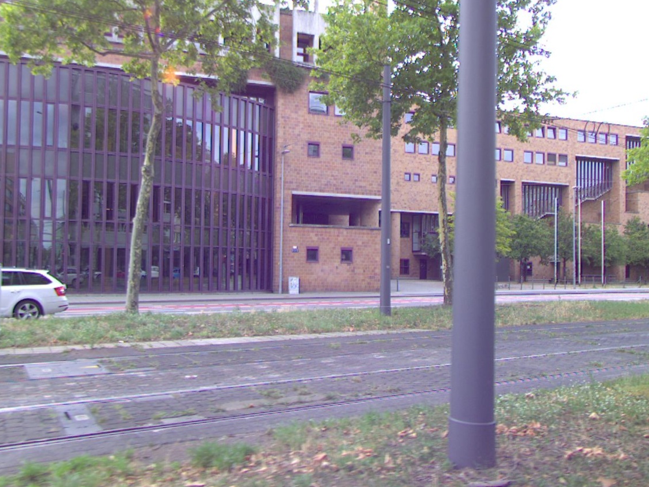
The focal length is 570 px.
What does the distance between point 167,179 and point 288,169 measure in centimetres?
826

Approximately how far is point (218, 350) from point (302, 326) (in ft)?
12.4

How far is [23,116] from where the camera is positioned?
29843 millimetres

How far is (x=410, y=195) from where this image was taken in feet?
222

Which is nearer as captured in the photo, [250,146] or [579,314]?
[579,314]

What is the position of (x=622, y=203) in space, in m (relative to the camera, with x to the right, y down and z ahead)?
(41.73, -5.38, 81.25)

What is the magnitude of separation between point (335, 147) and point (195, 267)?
11963mm

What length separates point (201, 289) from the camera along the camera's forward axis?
32.9m

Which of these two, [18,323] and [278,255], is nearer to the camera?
[18,323]

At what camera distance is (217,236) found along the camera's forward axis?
33.6 meters

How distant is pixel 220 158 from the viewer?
1335 inches

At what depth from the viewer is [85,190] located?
35823 millimetres

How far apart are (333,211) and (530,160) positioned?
34.0 meters

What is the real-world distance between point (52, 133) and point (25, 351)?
22626mm

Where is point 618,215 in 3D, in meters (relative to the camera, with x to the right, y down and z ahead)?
(39.70, -3.59, 78.48)

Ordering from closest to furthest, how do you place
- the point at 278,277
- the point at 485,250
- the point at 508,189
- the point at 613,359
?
the point at 485,250
the point at 613,359
the point at 278,277
the point at 508,189

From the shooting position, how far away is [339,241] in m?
37.8

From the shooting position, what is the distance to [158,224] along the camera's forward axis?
3149 cm

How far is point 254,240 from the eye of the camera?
3626 cm

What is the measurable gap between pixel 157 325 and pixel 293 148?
25.5 metres

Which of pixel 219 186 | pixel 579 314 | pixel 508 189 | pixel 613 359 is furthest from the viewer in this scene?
pixel 508 189

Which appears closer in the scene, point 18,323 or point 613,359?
point 613,359

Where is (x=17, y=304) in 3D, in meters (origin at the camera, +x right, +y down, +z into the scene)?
(-8.11, 1.56, 14.80)
